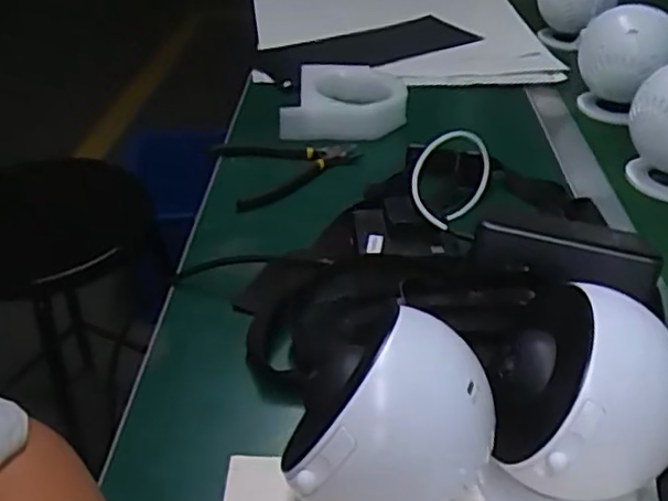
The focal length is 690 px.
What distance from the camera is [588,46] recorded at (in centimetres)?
80.0

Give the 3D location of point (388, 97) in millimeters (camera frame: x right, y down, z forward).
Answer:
(58, -163, 737)

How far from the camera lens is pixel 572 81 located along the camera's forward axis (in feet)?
2.799

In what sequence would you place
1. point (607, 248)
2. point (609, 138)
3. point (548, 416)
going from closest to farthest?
1. point (548, 416)
2. point (607, 248)
3. point (609, 138)

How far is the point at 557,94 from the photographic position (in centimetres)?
87.4

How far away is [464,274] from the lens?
0.494 meters

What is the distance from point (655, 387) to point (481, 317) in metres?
0.164

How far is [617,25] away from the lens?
0.745m

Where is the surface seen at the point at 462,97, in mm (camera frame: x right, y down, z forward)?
(162, -192, 869)

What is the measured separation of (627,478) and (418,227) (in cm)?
24.9

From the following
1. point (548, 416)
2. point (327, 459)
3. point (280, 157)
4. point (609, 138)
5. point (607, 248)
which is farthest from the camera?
point (609, 138)

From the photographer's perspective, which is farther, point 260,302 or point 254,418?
point 260,302

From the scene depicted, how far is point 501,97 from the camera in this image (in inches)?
34.15

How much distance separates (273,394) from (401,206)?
7.36 inches

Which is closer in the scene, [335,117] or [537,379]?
[537,379]

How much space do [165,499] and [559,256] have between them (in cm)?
30.5

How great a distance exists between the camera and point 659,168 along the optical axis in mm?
680

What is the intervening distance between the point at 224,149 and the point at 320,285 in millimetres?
252

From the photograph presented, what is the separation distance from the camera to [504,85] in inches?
34.14

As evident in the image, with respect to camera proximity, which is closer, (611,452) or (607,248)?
(611,452)

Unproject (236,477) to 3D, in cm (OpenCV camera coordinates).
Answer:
(-5.6, 12.9, 39.2)

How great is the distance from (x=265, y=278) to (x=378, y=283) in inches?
3.60

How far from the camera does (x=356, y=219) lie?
1.813 feet
